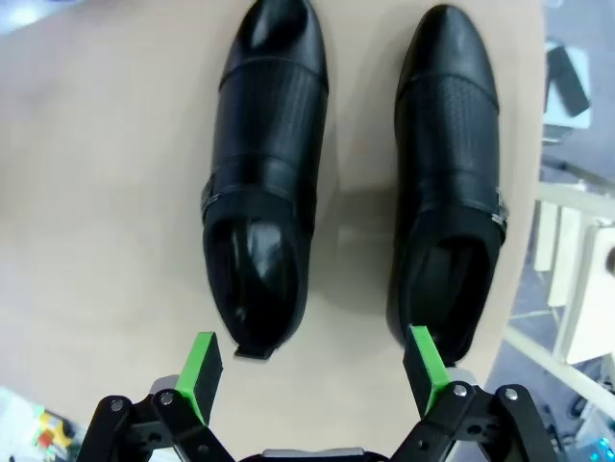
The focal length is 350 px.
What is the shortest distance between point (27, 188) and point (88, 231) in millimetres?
109

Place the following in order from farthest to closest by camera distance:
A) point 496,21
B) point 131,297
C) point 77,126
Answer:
point 131,297 → point 77,126 → point 496,21

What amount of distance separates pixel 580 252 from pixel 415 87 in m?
0.572

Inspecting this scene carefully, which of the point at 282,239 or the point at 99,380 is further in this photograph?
the point at 99,380

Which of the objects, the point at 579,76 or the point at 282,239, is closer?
the point at 282,239

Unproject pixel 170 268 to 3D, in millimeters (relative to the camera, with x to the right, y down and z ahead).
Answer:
(-135, 29, 327)

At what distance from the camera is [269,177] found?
0.208 meters

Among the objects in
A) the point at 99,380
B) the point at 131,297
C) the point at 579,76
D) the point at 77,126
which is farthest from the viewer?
the point at 579,76

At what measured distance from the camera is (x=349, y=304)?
0.322m

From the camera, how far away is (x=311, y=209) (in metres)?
0.233

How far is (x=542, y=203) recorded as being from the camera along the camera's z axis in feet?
3.155

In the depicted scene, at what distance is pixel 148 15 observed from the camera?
24.8cm

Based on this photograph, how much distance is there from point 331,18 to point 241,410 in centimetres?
41.8

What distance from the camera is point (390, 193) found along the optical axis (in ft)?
0.942

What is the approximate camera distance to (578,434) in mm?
1428

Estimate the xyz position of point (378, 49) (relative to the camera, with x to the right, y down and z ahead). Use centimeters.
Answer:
(5.7, -15.2, 24.9)

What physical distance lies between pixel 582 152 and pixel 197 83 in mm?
1339

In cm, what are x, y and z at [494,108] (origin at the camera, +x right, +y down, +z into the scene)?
(14.0, -9.8, 22.4)

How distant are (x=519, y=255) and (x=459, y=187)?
14.9 cm

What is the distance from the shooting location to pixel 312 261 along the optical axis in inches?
12.29

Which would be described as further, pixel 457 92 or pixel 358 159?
pixel 358 159

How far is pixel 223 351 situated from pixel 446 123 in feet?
0.990

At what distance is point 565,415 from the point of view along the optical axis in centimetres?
143.7
